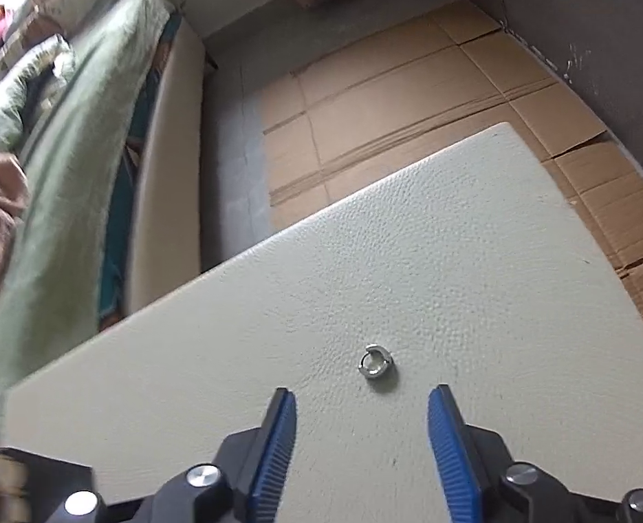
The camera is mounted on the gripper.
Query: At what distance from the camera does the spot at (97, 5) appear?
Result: 121.5 centimetres
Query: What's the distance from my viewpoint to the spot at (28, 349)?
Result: 35.6 centimetres
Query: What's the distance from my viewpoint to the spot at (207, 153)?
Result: 117.2 centimetres
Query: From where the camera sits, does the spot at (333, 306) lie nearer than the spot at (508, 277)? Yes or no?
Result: no
